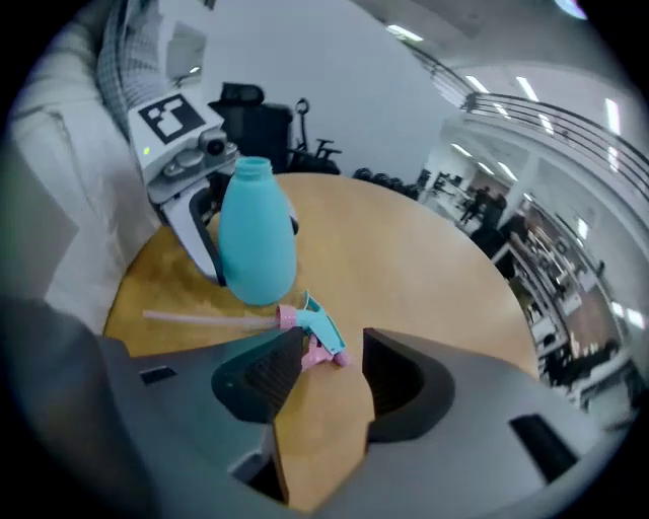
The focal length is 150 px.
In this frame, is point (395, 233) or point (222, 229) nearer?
point (222, 229)

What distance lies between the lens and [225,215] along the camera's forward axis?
0.103m

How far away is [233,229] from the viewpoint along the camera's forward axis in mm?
104

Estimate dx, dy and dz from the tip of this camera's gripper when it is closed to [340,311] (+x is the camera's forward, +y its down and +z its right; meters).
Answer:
(0.097, 0.025, 0.024)

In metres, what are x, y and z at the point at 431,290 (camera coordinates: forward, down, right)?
(0.278, 0.073, 0.215)

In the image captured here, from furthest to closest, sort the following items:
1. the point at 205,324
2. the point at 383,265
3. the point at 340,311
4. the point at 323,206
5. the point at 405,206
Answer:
1. the point at 405,206
2. the point at 323,206
3. the point at 383,265
4. the point at 340,311
5. the point at 205,324

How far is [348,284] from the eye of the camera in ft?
0.788

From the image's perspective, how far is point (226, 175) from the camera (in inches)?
5.30

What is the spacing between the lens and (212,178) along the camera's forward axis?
126 mm

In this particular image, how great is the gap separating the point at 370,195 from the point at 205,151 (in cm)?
49.5

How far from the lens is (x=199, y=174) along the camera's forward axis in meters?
0.109

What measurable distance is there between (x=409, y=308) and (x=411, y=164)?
3.040 meters

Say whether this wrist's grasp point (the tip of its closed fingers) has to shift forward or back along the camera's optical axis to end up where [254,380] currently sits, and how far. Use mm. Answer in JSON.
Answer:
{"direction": "back", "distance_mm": 51}

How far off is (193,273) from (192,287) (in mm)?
22

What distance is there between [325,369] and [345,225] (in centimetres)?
28.2

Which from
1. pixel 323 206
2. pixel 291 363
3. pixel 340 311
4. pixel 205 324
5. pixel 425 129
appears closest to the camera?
pixel 291 363

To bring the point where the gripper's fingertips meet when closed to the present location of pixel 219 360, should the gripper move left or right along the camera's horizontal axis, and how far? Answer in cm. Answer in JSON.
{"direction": "left", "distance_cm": 4.2}

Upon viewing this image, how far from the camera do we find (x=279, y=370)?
0.078 metres

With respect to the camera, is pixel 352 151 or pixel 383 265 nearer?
pixel 383 265

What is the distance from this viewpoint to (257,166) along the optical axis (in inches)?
3.51

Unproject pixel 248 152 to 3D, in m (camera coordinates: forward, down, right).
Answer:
(1.228, -1.008, -0.775)

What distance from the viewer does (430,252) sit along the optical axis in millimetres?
369

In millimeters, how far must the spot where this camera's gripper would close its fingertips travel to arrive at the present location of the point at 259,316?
95

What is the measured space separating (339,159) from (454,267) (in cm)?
229.9

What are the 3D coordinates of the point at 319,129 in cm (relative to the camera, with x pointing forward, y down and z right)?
(174.2, -173.5, -11.2)

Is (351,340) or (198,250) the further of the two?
(351,340)

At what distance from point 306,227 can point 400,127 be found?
277.0 centimetres
